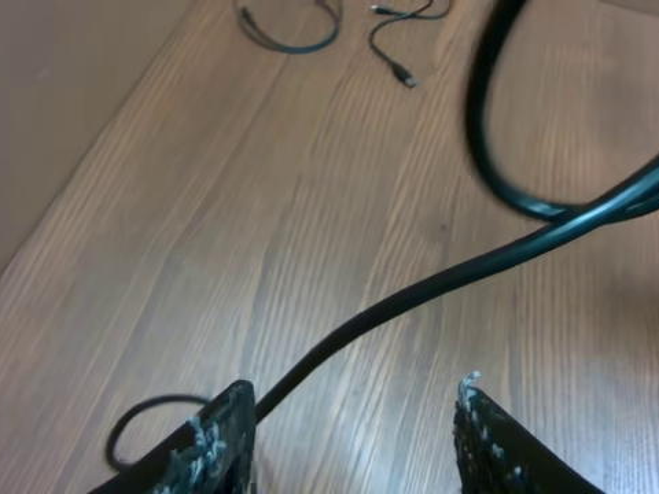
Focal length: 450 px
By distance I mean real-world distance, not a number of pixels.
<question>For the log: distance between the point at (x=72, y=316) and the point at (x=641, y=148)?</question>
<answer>about 0.738 metres</answer>
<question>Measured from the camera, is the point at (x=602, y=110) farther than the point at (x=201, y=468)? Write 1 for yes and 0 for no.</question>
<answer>1</answer>
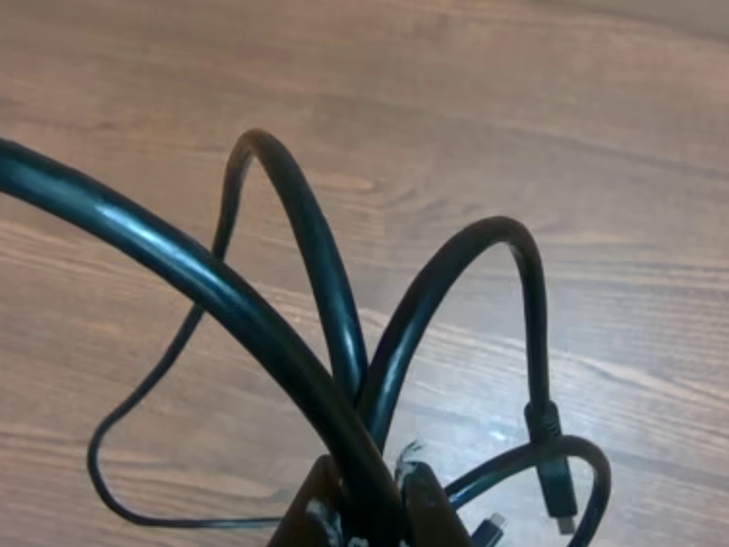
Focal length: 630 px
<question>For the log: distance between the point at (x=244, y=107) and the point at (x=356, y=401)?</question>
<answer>about 0.567 metres</answer>
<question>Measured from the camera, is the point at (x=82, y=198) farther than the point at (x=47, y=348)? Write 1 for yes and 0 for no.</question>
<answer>0</answer>
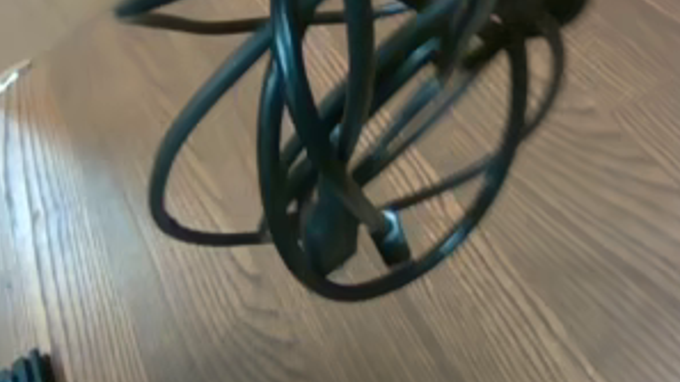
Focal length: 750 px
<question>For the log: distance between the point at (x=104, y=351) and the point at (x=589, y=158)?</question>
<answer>about 0.421 metres</answer>
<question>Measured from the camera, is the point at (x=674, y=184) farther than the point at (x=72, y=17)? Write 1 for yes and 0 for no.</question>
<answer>0</answer>
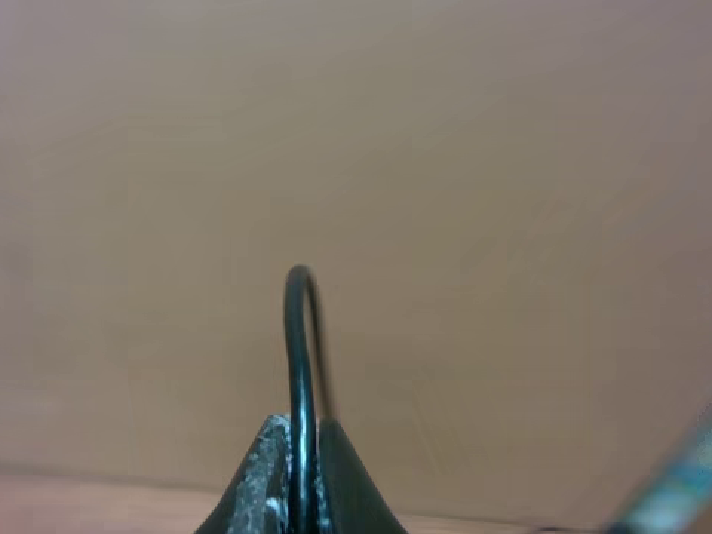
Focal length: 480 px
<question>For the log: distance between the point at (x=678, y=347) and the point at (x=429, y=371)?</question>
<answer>about 0.226 metres</answer>
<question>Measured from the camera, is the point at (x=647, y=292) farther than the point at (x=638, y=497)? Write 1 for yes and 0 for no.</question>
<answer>0</answer>
